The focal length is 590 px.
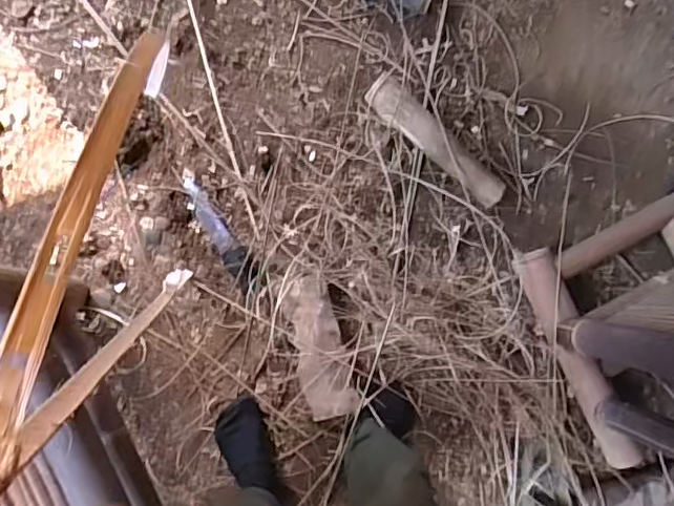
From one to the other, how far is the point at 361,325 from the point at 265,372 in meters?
0.22

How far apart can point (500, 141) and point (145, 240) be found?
78.0 cm

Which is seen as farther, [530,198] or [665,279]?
[530,198]

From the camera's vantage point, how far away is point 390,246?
4.067 feet

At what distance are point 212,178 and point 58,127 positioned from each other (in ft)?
1.07

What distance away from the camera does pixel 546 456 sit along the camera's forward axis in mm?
1210

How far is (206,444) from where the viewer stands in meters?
1.19

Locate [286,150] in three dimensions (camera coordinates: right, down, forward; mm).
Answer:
(-108, -217, 1249)

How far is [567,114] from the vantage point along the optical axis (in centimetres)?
127.5

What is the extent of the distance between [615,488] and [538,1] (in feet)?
3.44

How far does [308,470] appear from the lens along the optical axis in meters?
1.21

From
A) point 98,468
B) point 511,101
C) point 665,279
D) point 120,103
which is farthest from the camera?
point 511,101

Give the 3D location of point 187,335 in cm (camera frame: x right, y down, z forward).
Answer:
(-30.5, 16.8, 120.5)

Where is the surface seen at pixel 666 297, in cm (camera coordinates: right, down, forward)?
(60.6, 8.2, 108.8)

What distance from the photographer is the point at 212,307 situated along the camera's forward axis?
1.21 metres

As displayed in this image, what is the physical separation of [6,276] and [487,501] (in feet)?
3.29

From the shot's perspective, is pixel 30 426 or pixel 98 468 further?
pixel 98 468

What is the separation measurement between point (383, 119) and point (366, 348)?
1.565ft

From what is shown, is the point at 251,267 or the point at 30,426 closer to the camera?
the point at 30,426

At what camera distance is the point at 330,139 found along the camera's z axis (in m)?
1.26

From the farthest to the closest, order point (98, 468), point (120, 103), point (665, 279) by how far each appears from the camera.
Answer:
point (665, 279) → point (98, 468) → point (120, 103)

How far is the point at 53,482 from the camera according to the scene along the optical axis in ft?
2.85

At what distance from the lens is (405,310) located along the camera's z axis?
47.80 inches
